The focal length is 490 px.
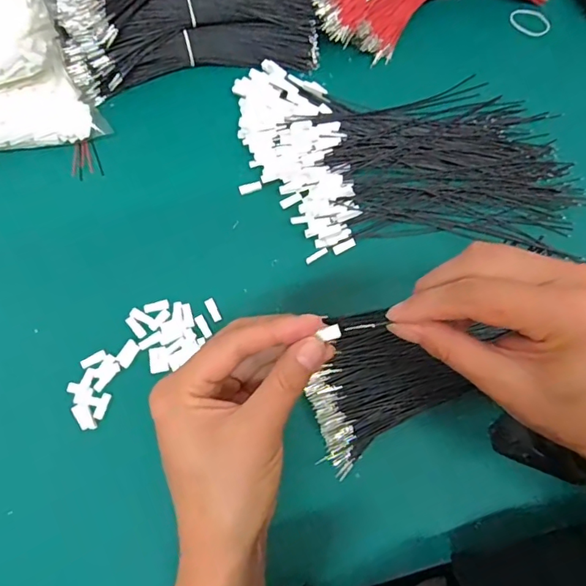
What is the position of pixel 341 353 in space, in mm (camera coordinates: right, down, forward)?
(39, 47, 384)

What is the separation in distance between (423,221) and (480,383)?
216 mm

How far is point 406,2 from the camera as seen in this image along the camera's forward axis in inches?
18.25

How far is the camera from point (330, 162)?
1.397 ft

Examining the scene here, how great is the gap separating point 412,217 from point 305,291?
0.113 meters

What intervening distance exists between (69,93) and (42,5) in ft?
0.225

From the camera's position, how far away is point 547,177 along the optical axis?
1.432ft

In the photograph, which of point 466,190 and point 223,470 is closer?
point 223,470

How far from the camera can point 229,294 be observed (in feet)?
1.362

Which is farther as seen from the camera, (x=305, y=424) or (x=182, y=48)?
(x=182, y=48)

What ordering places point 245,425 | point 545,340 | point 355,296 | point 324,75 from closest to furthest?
point 545,340
point 245,425
point 355,296
point 324,75

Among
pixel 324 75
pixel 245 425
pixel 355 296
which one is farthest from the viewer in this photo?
pixel 324 75

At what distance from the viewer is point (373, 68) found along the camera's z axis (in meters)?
0.478

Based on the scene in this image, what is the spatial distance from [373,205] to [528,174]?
146mm

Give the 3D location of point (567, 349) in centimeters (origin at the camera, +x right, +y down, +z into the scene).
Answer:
(12.0, 2.5, 21.1)

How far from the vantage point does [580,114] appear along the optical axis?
50.6 centimetres

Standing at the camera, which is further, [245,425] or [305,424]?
[305,424]

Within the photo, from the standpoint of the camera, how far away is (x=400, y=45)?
18.97 inches

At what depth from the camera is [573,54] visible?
49.6cm

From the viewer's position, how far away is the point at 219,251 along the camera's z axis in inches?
16.80

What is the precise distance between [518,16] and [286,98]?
0.265 meters

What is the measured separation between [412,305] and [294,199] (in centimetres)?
21.1

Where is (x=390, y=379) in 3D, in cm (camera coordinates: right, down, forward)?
(7.5, 6.6, 37.3)
